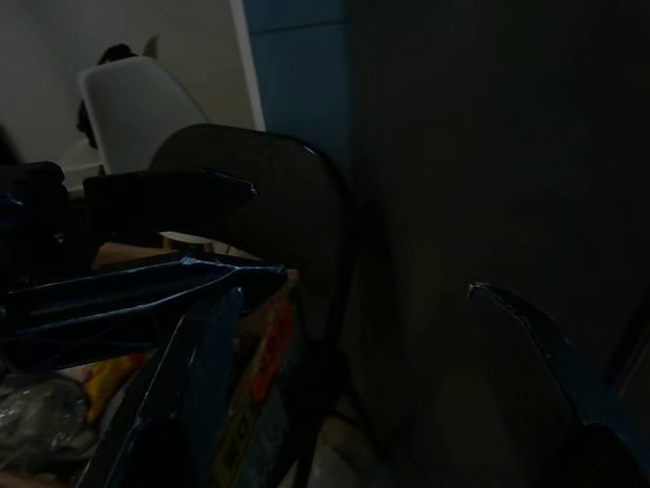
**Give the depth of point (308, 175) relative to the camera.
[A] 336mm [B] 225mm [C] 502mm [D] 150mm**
C

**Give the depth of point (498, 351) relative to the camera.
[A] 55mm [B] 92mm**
B

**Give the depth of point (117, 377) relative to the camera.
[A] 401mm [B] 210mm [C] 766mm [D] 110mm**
A

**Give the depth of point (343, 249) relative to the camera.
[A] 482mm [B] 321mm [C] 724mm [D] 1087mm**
A

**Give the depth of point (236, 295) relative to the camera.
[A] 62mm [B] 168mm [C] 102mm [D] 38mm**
C

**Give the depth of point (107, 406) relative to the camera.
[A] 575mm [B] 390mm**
B

